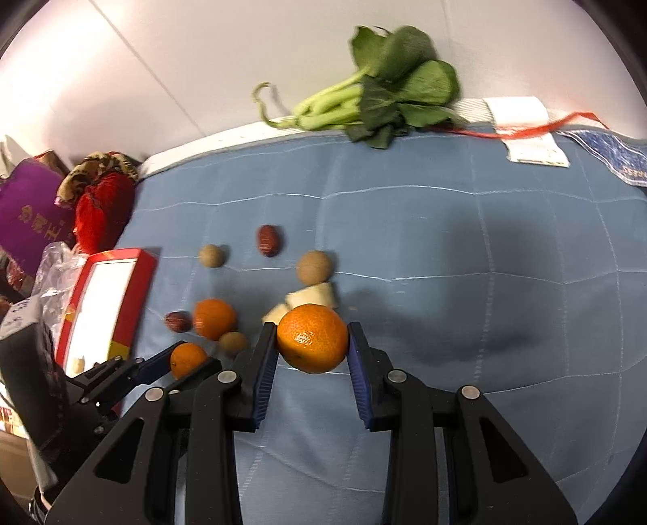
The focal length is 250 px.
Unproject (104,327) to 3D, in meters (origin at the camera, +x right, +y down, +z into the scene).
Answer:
(-0.298, 0.092, 0.258)

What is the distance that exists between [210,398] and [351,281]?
12.6 cm

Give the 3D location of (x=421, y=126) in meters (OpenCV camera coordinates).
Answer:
(0.102, -0.125, 0.184)

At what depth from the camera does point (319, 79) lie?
23.4 centimetres

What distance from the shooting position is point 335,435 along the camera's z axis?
0.128 metres

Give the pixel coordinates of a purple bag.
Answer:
[28, 218]

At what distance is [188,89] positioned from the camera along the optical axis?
0.883 ft

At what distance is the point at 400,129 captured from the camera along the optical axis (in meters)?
0.202

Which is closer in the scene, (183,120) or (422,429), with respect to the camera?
(422,429)

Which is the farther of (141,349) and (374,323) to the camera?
(141,349)

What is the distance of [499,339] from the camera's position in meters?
0.113

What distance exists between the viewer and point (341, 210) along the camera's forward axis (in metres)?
0.198

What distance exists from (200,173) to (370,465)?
36.9 centimetres

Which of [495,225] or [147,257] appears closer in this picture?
[495,225]

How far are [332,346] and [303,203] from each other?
0.146m

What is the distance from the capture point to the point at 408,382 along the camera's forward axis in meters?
0.071

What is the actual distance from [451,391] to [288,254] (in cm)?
15.6

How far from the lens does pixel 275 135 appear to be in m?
0.283
